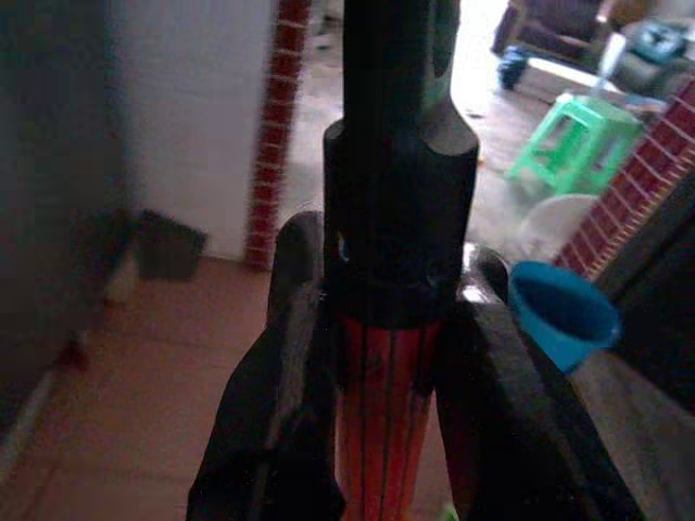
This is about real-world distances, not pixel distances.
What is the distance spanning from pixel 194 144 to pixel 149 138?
0.293 ft

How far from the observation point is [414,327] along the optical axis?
0.237 ft

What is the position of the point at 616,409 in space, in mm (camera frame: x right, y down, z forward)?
(626, 355, 1038)

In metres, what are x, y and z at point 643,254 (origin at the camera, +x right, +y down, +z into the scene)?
(0.695, -0.011, 1.045)

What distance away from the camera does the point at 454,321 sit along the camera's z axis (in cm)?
7.6

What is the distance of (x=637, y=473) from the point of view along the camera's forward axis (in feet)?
3.02

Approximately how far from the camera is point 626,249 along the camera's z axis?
1.05 m

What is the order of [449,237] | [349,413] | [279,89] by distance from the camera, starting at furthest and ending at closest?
[279,89], [349,413], [449,237]

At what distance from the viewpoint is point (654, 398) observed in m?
1.10

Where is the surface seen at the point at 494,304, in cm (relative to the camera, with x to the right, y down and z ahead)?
(2.5, 0.8, 7.6)

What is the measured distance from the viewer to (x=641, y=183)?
103.0 cm

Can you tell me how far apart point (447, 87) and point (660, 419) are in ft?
4.25

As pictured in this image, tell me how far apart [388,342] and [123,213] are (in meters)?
0.96

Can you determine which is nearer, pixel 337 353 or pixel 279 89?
pixel 337 353

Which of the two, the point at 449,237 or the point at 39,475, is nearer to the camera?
the point at 449,237

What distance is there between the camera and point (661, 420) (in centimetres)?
105.1

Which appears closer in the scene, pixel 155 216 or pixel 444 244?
pixel 444 244

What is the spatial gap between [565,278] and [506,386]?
1065mm

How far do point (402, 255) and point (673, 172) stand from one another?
1131 millimetres

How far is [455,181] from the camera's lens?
6.0cm

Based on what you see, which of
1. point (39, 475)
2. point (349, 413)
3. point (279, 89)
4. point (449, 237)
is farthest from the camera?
point (279, 89)

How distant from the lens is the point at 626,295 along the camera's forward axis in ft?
3.68

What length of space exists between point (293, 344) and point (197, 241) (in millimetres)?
1004
